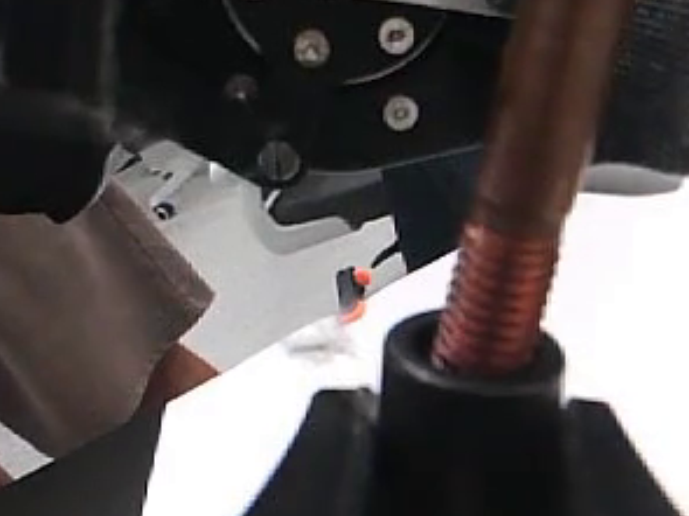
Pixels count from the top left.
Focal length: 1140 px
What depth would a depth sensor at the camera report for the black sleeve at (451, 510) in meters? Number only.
0.102

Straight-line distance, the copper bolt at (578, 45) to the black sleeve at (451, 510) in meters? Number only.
0.042

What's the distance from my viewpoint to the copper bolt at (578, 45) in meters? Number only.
0.087

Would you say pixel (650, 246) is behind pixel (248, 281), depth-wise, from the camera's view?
no

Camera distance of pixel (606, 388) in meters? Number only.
0.506

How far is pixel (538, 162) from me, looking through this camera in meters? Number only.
0.092

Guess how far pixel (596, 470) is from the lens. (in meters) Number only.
0.098

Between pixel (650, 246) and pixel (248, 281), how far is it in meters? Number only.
2.284

